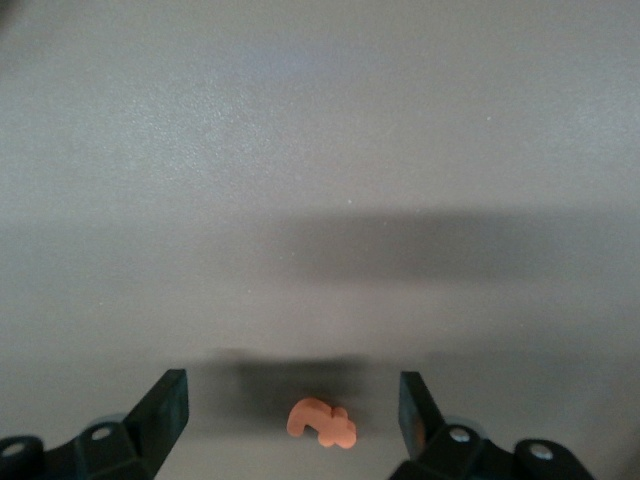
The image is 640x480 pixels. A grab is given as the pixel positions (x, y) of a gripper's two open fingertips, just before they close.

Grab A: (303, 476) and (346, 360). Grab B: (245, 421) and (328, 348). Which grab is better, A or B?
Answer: A

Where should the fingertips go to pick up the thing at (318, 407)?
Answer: [[313, 454], [335, 382]]

